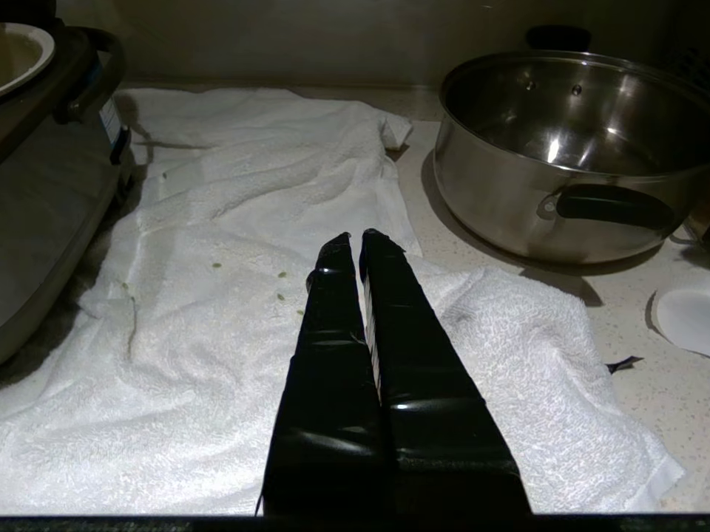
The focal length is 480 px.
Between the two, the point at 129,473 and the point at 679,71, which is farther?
the point at 679,71

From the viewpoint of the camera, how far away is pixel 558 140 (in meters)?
0.534

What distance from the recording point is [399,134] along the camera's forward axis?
0.564 meters

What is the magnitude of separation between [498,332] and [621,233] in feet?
0.579

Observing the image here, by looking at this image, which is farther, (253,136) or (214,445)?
(253,136)

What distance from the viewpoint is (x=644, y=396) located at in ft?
1.144

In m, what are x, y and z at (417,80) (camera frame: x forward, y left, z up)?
(0.636, -0.081, 0.244)

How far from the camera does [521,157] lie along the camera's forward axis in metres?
0.373

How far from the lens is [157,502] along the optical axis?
27.7 cm

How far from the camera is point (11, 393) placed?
0.324m

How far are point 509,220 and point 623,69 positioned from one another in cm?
23.6

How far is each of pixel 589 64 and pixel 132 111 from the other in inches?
21.49

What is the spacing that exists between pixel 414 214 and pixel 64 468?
0.362 metres

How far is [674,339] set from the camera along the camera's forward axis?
15.23 inches

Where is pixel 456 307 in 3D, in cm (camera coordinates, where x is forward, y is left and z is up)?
(30.8, -6.4, -2.7)

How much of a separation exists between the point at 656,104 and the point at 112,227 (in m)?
0.545

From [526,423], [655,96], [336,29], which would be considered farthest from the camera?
[336,29]

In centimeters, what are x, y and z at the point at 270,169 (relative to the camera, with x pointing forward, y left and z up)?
(51.6, 9.2, 10.4)

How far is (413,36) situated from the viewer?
600 mm

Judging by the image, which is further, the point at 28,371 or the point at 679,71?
the point at 679,71

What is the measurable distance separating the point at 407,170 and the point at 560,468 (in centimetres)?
35.8

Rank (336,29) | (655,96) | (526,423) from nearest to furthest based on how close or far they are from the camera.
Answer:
1. (526,423)
2. (655,96)
3. (336,29)

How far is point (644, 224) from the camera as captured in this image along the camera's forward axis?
0.321 m
